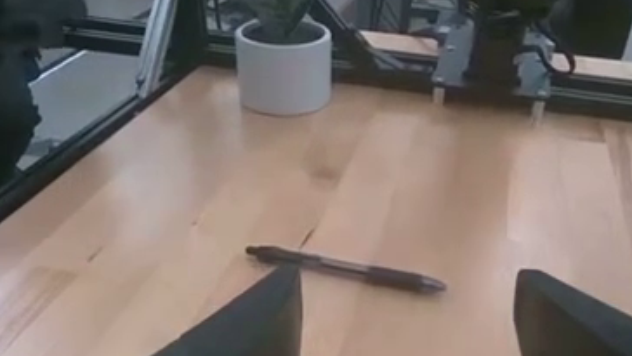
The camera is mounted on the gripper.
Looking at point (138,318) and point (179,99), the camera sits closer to point (138,318).
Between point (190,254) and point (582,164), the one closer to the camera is point (190,254).
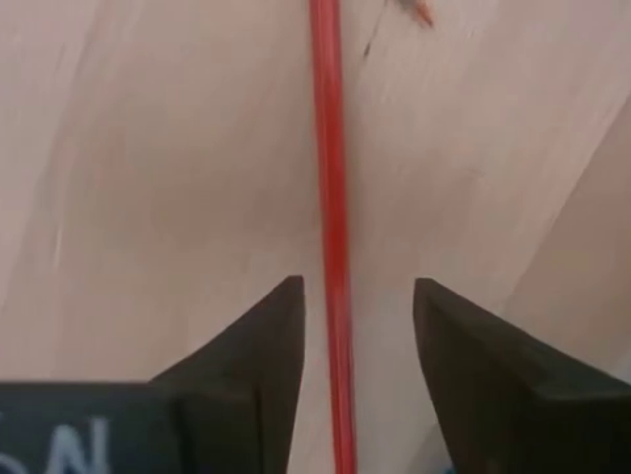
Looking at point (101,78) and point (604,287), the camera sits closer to point (101,78).
